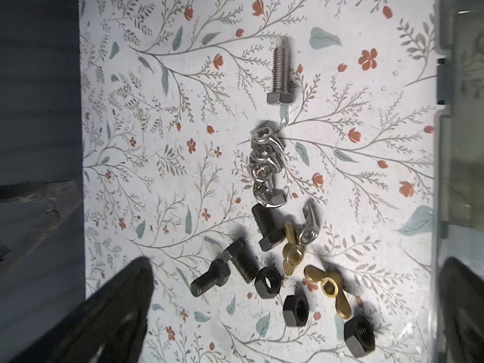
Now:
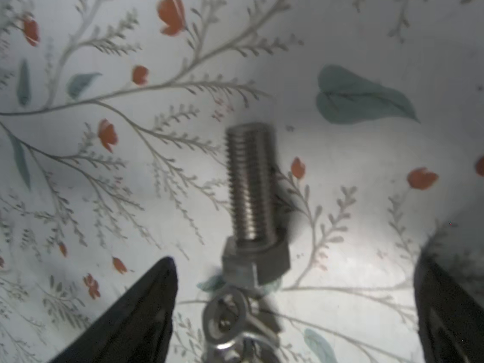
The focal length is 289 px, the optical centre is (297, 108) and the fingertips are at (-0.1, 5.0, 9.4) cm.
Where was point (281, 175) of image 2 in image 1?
[293, 71]
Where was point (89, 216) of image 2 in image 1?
[199, 104]
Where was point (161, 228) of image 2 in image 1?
[236, 105]
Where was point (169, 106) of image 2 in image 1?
[250, 46]
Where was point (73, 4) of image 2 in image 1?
[214, 2]
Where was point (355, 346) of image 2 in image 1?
[315, 145]
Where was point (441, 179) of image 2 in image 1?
[348, 67]
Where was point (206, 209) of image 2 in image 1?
[259, 92]
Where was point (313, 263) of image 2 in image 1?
[302, 109]
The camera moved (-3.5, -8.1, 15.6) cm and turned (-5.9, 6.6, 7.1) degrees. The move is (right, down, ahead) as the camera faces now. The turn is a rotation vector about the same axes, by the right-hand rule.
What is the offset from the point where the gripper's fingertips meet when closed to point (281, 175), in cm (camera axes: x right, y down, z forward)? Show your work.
Match in image 1: (293, 71)
Lens distortion: small
Corrected for the turn = (293, 71) rotated by (5.9, -6.6, -7.1) degrees = (253, 43)
Parallax in y = 43 - 175 = -132 px
Pixels from centre = 43 - 108 = -65 px
Depth = (focal length * move down - pixels from centre * move ahead) / parallax = (289 * (-8.1) - (-65) * 15.6) / (-132) = (-2340.9 - (-1014)) / (-132) = -1326.9 / (-132) = 10.1 cm
Right of the camera = (x - centre x) * depth / focal length = (281 - 297) * 10.1 / 289 = -0.6 cm
Down from the camera = (y - centre y) * depth / focal length = (175 - 108) * 10.1 / 289 = 2.3 cm
Offset = (right, down, depth) - fingertips = (-0.6, 2.3, 10.1) - (-0.1, 5.0, 9.4) = (-0.5, -2.7, 0.7) cm
If I closed now, would that point be between the fingertips? no
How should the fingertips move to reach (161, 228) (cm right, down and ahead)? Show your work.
Match in image 1: (236, 105)
Lens distortion: small
Corrected for the turn = (236, 105) rotated by (5.9, -6.6, -7.1) degrees = (198, 85)
Parallax in y = 85 - 228 = -143 px
Pixels from centre = 85 - 108 = -23 px
Depth = (focal length * move down - pixels from centre * move ahead) / parallax = (289 * (-8.1) - (-23) * 15.6) / (-143) = (-2340.9 - (-358.8)) / (-143) = -1982.1 / (-143) = 13.9 cm
Right of the camera ~ -6.5 cm
Down from the camera ~ 5.3 cm
Offset = (right, down, depth) - fingertips = (-6.5, 5.3, 13.9) - (-0.1, 5.0, 9.4) = (-6.4, 0.3, 4.5) cm
If I closed now, would that point be between the fingertips? no
